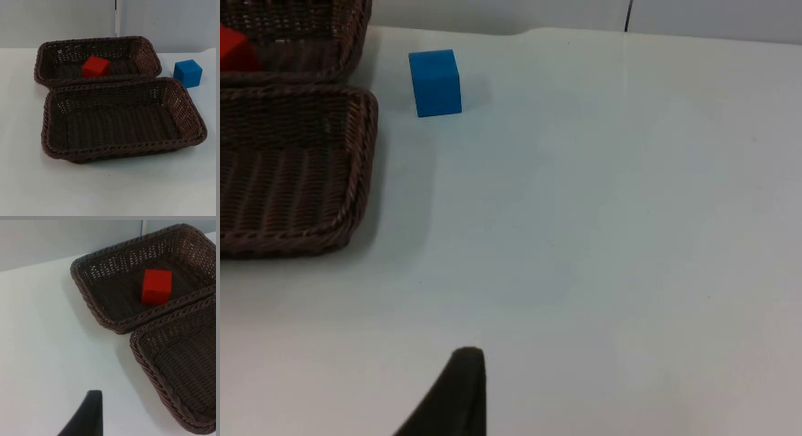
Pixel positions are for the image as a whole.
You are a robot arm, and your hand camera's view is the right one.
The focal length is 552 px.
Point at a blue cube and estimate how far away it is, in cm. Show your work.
Pixel: (436, 82)
Opposite edges: (432, 51), (440, 114)
Apparent size = √((440 − 432)² + (114 − 51)²) = 64 px
Actual size ≈ 6.8 cm
Depth = focal length × actual size / apparent size = 552 × 6.8 / 64 = 58.6 cm
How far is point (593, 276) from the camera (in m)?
0.474
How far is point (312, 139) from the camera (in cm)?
55.5
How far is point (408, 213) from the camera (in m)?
0.518
